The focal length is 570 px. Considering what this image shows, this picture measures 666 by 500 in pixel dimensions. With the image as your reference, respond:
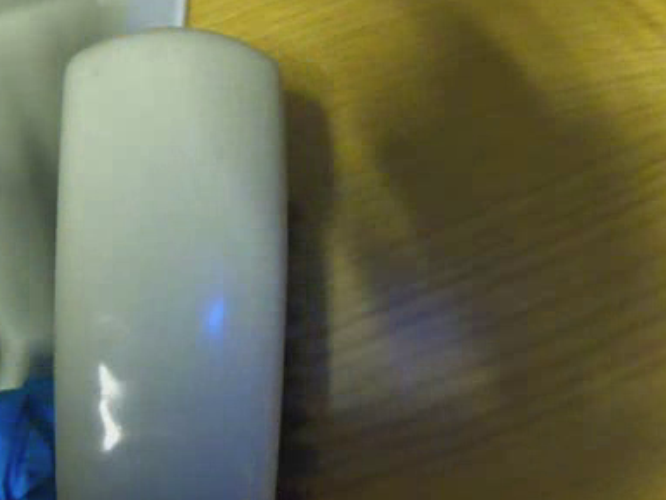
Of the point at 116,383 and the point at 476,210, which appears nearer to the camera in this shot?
the point at 116,383

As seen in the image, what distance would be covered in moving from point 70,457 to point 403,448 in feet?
0.284

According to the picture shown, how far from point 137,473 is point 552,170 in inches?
4.76

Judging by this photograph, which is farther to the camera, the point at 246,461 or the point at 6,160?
the point at 6,160

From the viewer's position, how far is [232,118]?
0.088 meters

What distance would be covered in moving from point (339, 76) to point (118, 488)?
11.6 cm

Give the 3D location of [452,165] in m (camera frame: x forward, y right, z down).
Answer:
(0.133, 0.030, -0.024)

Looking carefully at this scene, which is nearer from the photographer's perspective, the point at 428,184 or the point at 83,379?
the point at 83,379

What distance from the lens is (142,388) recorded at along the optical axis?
0.076 metres

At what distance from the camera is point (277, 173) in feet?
0.309

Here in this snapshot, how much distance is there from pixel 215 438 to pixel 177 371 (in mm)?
14

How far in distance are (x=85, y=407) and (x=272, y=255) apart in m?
0.041

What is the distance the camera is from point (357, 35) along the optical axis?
13.5 cm

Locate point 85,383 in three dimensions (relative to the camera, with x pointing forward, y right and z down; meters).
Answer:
(0.077, -0.038, 0.023)

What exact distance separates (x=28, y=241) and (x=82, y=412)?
82 mm

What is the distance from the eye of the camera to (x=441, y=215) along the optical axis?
0.438 feet

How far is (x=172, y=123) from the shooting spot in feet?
0.272

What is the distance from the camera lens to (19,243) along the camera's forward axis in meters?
0.138

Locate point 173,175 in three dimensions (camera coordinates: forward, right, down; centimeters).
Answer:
(8.2, -2.3, -1.3)

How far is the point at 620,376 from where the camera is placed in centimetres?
13.0

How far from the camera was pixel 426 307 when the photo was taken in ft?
0.439
